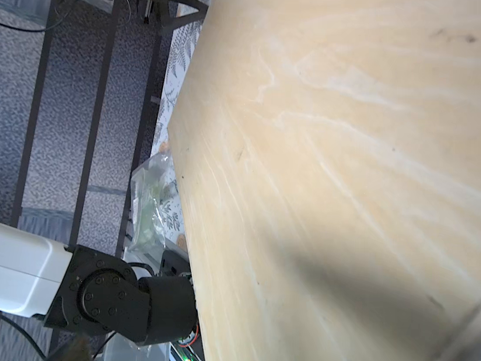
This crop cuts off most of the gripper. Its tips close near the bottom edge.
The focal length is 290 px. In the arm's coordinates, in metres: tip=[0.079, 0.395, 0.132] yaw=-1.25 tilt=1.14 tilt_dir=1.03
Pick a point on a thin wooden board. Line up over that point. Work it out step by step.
Thin wooden board: pixel (414, 96)
Going straight down, the gripper lands at: (285, 341)
Gap right in the image: about 0.059 m
Gap up in the image: about 0.063 m
Image right, in the arm's axes = (cos(yaw), sin(yaw)) = (cos(-1.25), sin(-1.25)) = (0.315, -0.949)
Image up, in the arm's axes = (-sin(yaw), cos(yaw)) = (0.949, 0.315)
Move = gap right * image right + gap up * image up = 0.059 * (0.315, -0.949) + 0.063 * (0.949, 0.315) = (0.078, -0.036) m
Goal = tip + move = (0.079, 0.395) + (0.078, -0.036) = (0.157, 0.359) m
Length of the move = sqrt(0.078^2 + (-0.036)^2) = 0.086 m
Lined up to begin with (within 0.02 m)? 0.086 >= 0.02, so no
